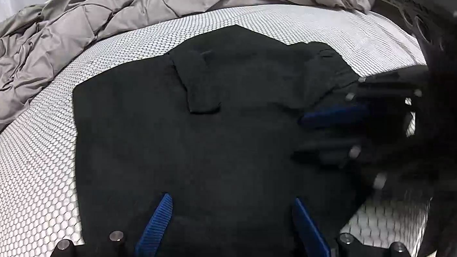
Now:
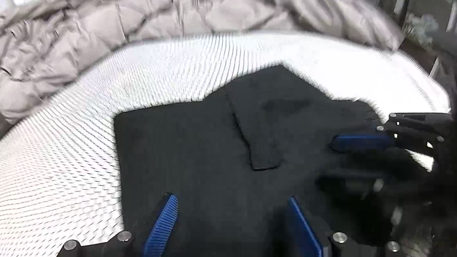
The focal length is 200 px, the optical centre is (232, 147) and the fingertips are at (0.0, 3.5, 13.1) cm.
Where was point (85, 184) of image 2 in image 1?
[56, 158]
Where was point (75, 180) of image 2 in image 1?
[48, 157]
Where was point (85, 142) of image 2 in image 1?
[57, 126]
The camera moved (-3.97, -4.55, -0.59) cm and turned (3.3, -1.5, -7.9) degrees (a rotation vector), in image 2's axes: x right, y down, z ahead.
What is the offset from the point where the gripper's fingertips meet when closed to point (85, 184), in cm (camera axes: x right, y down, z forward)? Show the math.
Match in image 1: (56, 158)
Lens distortion: too large to triangulate
Estimated depth: about 17.3 cm
Right of the camera: about -16.1 cm
Down from the camera: about 4.0 cm
From the fingertips = (right, down, depth) - fingertips = (-16.1, 4.0, 17.3) - (0.0, 3.5, 13.1) = (-16.1, 0.5, 4.2) cm
Would the fingertips close on that exact spot? no
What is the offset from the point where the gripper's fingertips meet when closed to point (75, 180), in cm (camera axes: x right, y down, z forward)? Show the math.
Match in image 1: (48, 157)
Lens distortion: too large to triangulate
Estimated depth: about 17.4 cm
Right of the camera: about -18.0 cm
Down from the camera: about 3.7 cm
From the fingertips = (right, down, depth) - fingertips = (-18.0, 3.7, 17.4) - (0.0, 3.5, 13.1) = (-18.0, 0.2, 4.3) cm
Would the fingertips close on that exact spot? no
